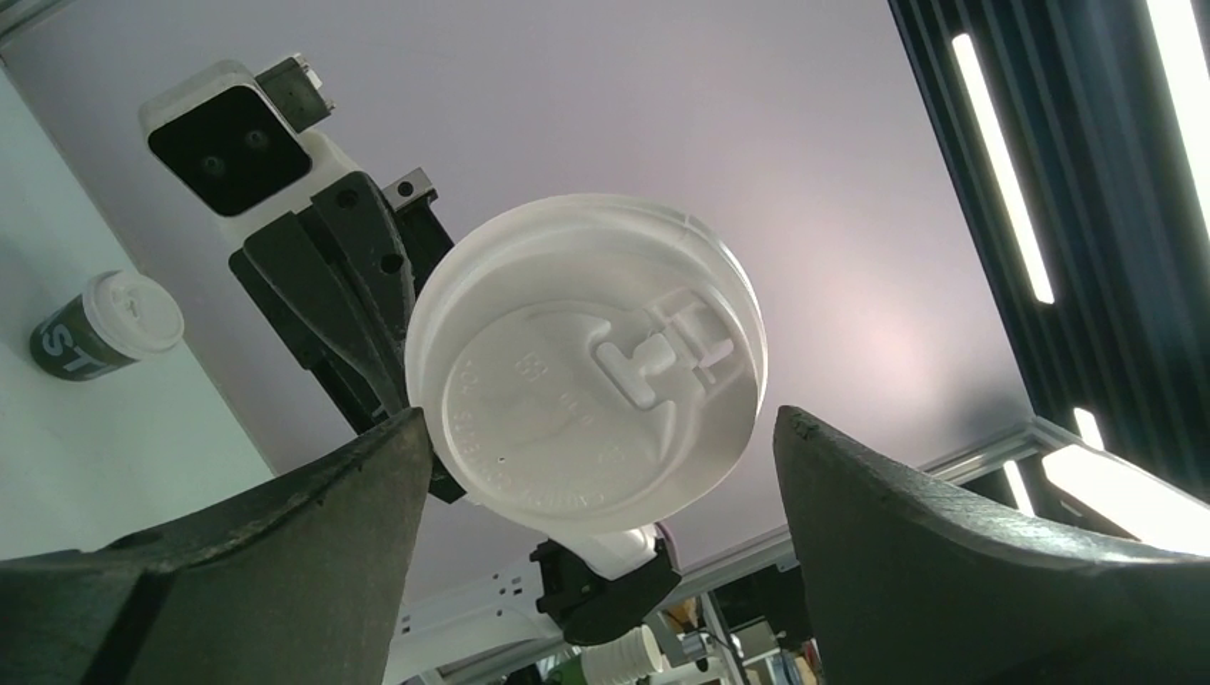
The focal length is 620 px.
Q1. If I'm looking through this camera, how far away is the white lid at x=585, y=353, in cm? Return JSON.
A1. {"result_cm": 13.8}

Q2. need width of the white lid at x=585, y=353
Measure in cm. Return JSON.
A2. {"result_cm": 8.4}

